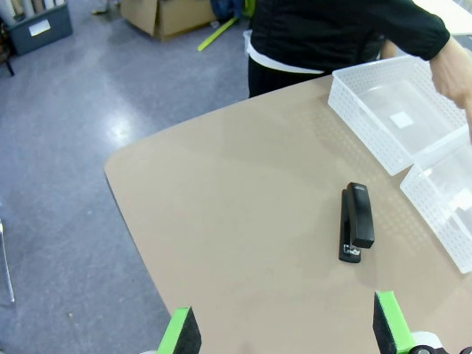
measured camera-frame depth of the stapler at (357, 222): 42.6 cm
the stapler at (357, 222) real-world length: 11.8 cm
